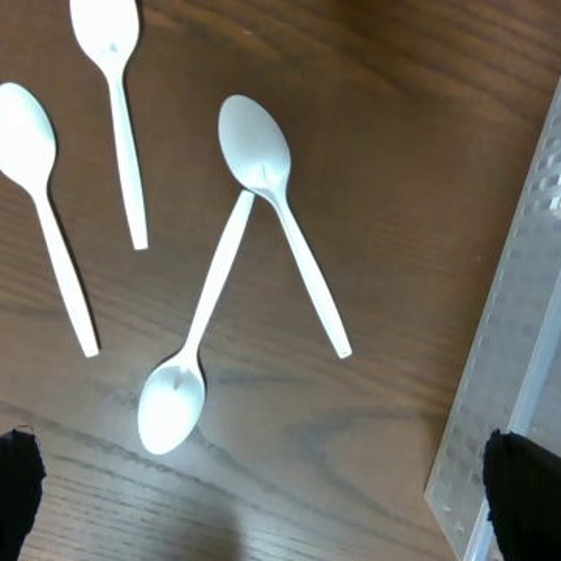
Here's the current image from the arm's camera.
[INFO] the white spoon at (21, 131) offset from gripper (L/R) (cm): left by 13.7
[INFO] the white spoon at (21, 131) forward offset from the jaw tips along the tool axis (cm): 23.0
[INFO] fingers-to-white spoon at (21, 131) vertical offset, tool frame (cm): up by 2.1
